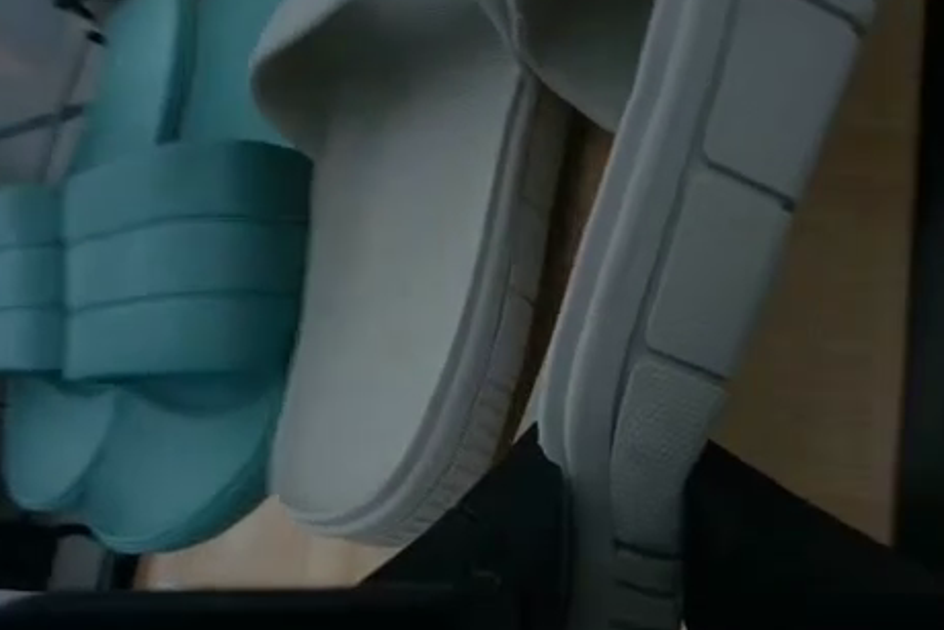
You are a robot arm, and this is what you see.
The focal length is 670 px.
The gap between the jaw tips and the tipped grey slide near [637, 452] is about 0.03 m.
